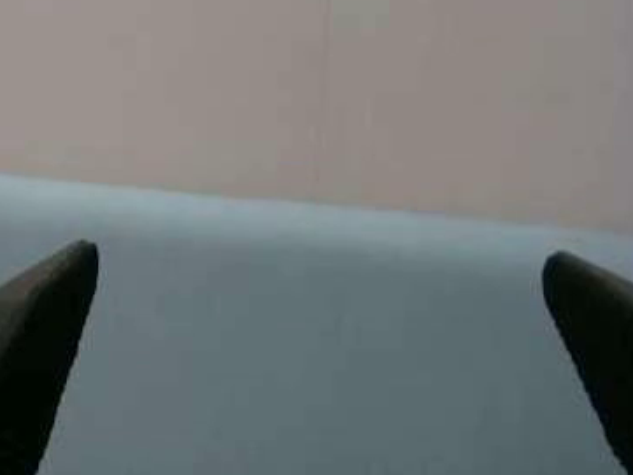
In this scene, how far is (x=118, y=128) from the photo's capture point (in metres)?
0.711

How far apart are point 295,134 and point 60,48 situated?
30.7 cm

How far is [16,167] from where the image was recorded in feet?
2.344

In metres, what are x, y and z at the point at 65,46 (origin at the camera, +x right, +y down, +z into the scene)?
(-0.317, -0.180, 0.697)

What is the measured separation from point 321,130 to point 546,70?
29.6 centimetres

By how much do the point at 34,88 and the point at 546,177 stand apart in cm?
66.8

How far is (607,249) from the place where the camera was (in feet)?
2.469

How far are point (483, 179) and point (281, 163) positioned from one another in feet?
0.870

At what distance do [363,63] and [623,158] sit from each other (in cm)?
35.8

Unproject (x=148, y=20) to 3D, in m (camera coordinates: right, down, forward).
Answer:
(-0.213, -0.204, 0.706)

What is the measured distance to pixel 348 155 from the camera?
74.6 centimetres

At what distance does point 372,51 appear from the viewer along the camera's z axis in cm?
73.9

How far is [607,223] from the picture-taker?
79.7 cm

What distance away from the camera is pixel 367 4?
0.734 m

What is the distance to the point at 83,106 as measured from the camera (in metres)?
0.705

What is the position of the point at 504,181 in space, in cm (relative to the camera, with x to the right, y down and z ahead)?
(24.3, -5.4, 77.0)

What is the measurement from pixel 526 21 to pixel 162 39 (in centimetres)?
46.5

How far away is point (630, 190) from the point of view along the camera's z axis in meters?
0.788
